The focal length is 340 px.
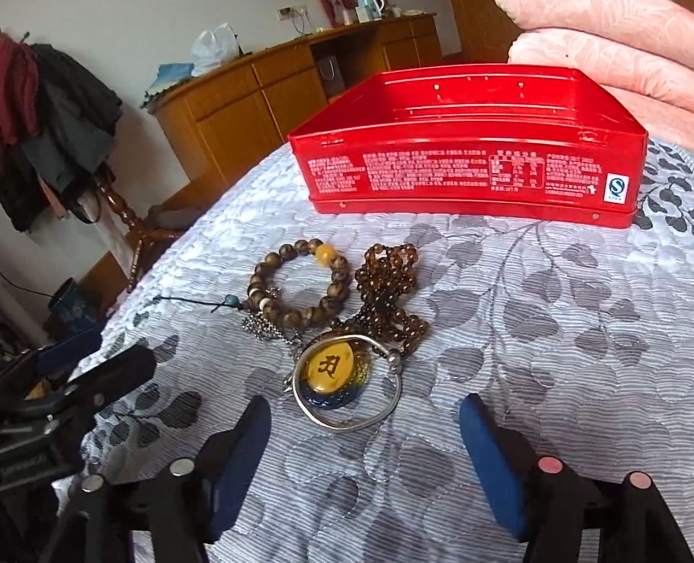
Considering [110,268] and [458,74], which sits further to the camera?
[110,268]

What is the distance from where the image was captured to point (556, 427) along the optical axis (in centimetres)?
10.5

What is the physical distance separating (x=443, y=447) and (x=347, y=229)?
16.6 centimetres

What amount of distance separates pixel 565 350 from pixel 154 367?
0.193 metres

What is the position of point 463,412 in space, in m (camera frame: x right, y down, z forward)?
(0.041, 0.046, 0.108)

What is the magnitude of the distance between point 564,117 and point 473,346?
337 mm

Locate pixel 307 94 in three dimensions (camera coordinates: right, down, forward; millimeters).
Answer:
(-223, -1024, 1630)

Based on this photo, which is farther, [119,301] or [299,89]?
[299,89]

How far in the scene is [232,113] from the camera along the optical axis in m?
1.387

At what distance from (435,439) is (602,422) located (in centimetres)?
7.2

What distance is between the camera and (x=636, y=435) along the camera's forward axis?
8.7cm

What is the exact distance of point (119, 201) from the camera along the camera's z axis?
125.4cm

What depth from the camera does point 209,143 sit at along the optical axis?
1372mm

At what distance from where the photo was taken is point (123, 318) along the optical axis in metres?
0.254

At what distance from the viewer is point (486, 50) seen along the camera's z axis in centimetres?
294.6

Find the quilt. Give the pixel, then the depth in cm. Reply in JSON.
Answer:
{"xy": [584, 376], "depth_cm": 11.4}

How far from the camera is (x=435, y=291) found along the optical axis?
0.583ft

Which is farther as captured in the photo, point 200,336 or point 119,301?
point 119,301
